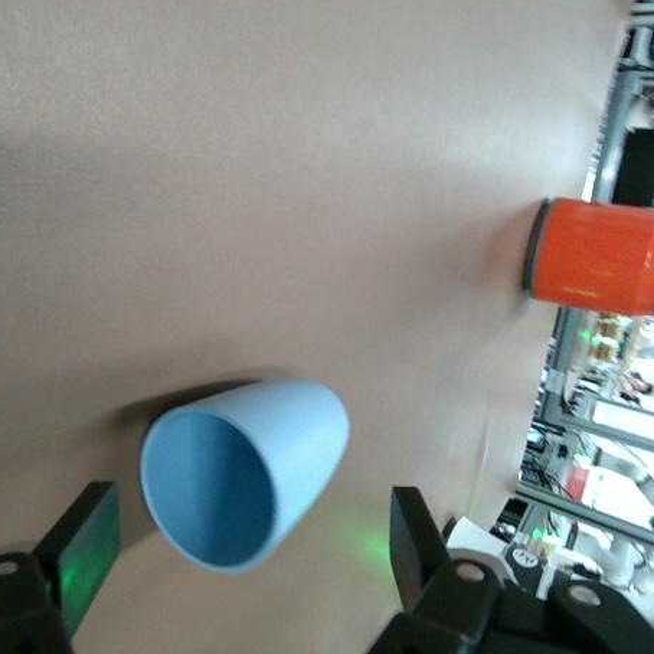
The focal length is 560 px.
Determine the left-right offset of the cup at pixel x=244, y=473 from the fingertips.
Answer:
left: 1.4 cm
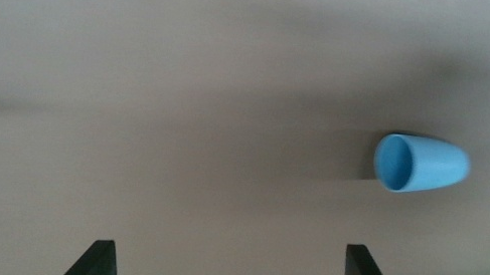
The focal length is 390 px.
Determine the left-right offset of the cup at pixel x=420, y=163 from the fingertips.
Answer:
right: 21.5 cm
